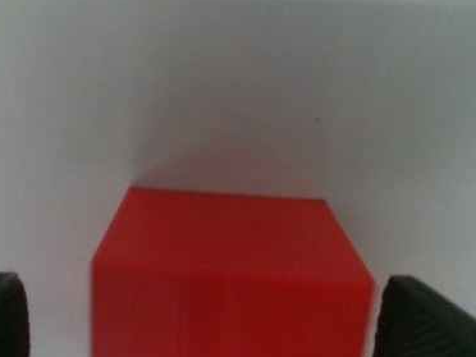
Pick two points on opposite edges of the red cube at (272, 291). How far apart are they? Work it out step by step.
True size ~ 5.7 cm
Opposite edges: (91, 291), (372, 291)
Apparent size = 372 - 91 = 281 px
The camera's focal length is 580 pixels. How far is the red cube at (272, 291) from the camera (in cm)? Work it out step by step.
Distance from the camera = focal length * true size / apparent size = 580 * 5.7 / 281 = 11.8 cm
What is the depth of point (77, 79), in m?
0.154
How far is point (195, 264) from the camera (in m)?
0.116
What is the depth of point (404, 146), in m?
0.150
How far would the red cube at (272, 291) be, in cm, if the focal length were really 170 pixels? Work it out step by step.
Distance from the camera = focal length * true size / apparent size = 170 * 5.7 / 281 = 3.4 cm
